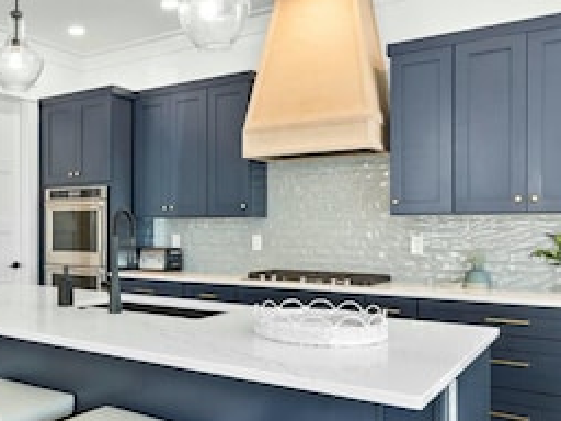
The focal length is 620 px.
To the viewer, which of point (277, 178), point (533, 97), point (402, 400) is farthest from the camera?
point (277, 178)

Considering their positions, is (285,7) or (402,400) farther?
(285,7)

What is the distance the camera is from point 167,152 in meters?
5.15

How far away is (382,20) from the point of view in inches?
182

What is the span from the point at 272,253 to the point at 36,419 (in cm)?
301

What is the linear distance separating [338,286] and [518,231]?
44.6 inches

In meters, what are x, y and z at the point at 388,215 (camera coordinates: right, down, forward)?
(0.70, 0.05, 4.59)

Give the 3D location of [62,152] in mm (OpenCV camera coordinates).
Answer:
(-1939, -521, 5294)

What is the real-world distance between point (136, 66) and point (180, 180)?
1346mm

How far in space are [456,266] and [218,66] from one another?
2.45m

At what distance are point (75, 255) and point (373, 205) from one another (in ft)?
8.11

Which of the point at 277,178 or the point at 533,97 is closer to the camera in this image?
the point at 533,97

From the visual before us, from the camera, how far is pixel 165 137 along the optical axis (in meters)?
5.17

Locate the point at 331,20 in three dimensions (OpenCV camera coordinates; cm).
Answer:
(29, -124, 433)

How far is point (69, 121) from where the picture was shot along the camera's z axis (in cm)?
527

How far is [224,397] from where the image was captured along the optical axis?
2.00 meters

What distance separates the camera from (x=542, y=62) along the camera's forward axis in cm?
394

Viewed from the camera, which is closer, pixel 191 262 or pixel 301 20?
pixel 301 20

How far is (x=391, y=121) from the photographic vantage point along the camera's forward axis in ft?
14.2

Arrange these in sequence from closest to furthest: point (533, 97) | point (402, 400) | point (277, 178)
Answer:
point (402, 400) < point (533, 97) < point (277, 178)

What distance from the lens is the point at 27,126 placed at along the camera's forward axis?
17.7ft

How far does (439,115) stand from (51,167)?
321cm

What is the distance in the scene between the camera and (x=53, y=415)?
7.11 feet
